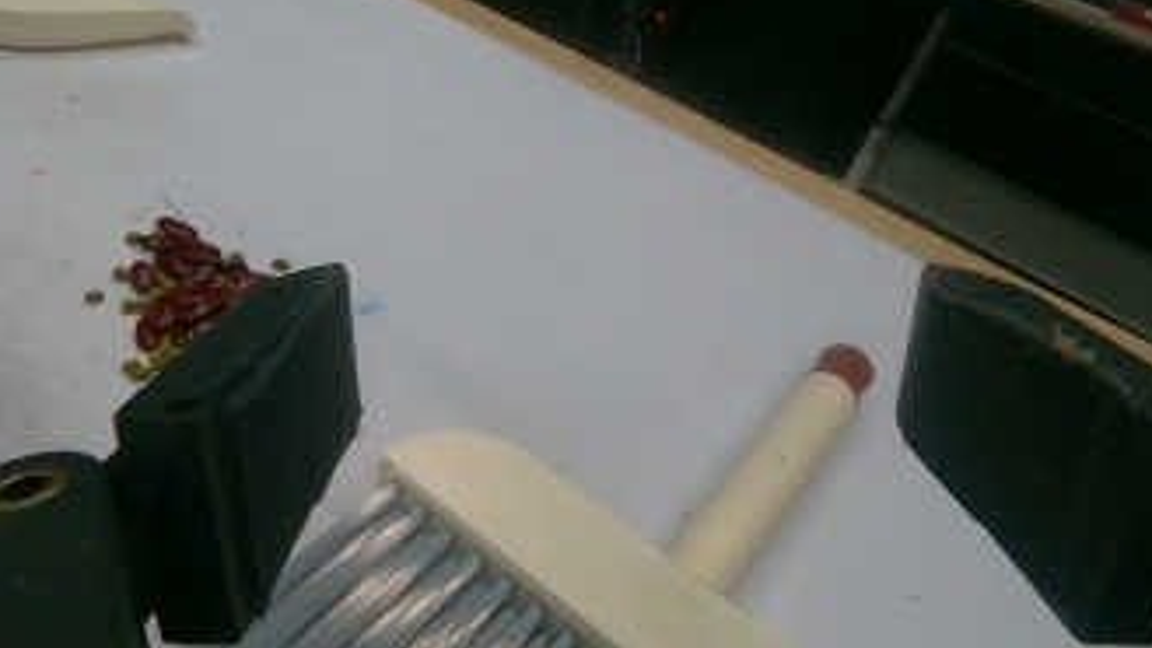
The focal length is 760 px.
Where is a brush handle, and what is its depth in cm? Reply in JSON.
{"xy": [733, 523], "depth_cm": 23.2}
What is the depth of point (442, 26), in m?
0.52
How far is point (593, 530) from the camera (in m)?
0.20
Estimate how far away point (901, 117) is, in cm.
156.1
